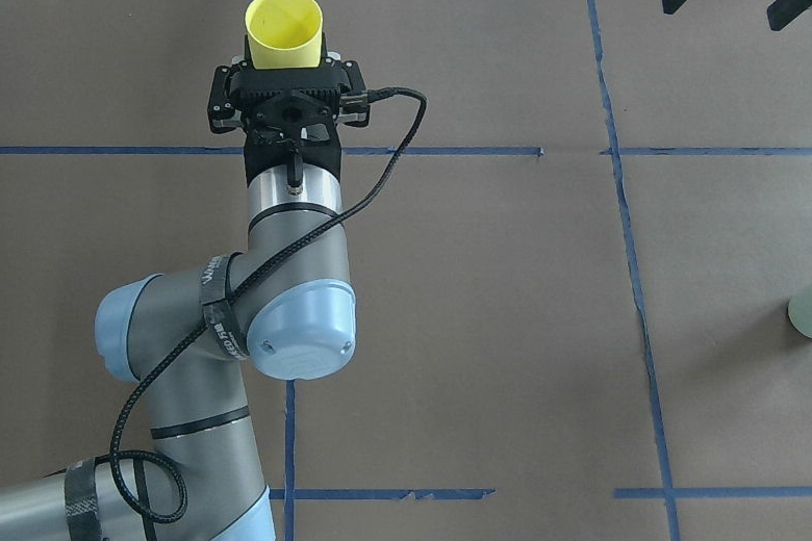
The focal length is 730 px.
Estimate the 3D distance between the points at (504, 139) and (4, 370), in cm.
64.3
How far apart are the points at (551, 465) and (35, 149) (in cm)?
69.8
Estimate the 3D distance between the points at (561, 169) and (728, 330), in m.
0.259
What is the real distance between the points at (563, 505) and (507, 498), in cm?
5.8
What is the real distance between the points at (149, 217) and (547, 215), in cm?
47.3
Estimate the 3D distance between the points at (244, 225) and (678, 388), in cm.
51.7
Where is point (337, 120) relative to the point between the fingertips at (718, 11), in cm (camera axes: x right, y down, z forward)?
-29.5, 7.4, 6.4
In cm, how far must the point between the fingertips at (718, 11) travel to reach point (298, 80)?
33.6
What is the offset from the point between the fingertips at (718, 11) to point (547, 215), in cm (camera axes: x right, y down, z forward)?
-3.6, 15.0, 29.9
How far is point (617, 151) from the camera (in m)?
0.898
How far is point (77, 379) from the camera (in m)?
0.797
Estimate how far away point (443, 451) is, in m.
0.772
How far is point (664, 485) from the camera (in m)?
0.763
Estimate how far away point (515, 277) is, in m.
0.845
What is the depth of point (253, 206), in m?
0.561
